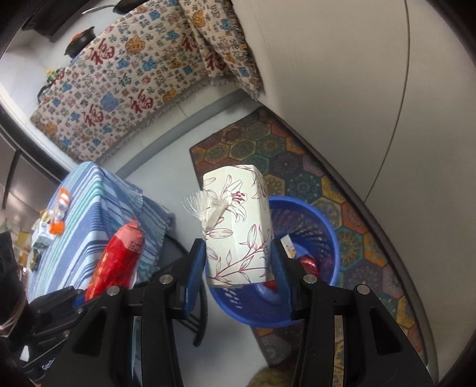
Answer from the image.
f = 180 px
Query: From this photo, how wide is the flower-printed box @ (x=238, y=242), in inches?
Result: Approximately 1.5in
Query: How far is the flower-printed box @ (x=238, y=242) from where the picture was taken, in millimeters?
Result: Approximately 108mm
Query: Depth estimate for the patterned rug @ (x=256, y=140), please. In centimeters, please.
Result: Approximately 81.5cm
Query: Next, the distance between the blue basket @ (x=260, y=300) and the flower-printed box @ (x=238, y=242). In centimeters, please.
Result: Approximately 42.2cm
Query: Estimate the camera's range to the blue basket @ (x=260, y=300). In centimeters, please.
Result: Approximately 43.9cm
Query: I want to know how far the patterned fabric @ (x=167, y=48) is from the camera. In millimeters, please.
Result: Approximately 590mm
